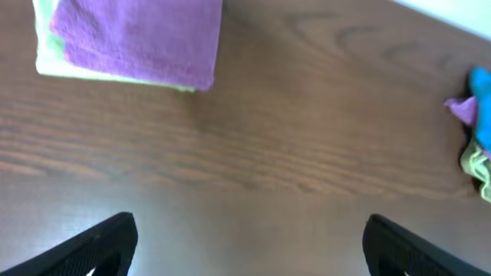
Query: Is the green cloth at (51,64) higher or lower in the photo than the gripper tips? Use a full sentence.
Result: The green cloth at (51,64) is higher in the photo.
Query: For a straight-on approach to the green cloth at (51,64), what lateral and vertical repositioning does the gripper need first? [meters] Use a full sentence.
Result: Aiming the tool tip at the green cloth at (51,64) without moving forward requires 0.189 m left and 0.031 m up.
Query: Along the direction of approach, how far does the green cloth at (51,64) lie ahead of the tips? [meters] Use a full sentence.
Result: The axial distance from the jaws to the green cloth at (51,64) is 0.174 m.
